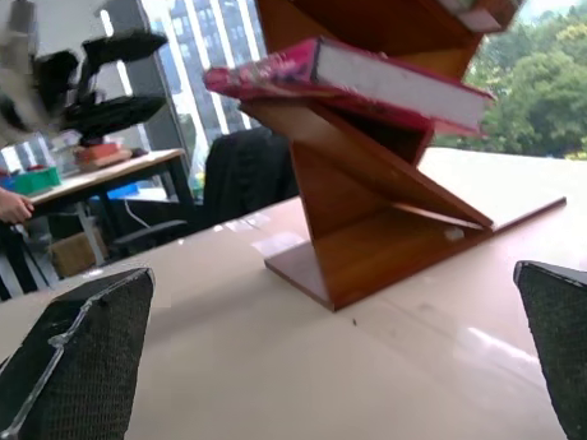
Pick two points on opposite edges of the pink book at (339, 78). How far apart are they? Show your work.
Actual size ≈ 19.2 cm
Edge pixels: (250, 63), (489, 104)
Size in pixels = √((489 − 250)² + (104 − 63)²) = 242 px
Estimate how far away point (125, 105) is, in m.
0.459
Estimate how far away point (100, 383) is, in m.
0.076
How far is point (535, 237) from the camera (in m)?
0.481
